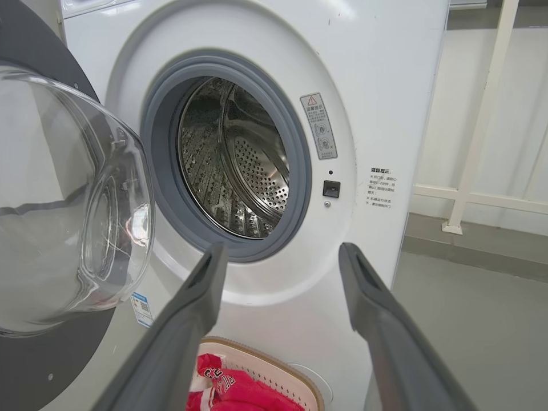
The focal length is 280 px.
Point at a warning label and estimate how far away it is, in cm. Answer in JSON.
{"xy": [311, 100], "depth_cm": 34.2}
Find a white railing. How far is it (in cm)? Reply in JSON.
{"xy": [460, 194], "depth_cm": 99.1}
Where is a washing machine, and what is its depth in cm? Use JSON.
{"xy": [268, 93], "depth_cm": 36.4}
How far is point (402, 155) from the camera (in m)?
0.300
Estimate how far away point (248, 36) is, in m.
0.349
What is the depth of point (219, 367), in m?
0.529
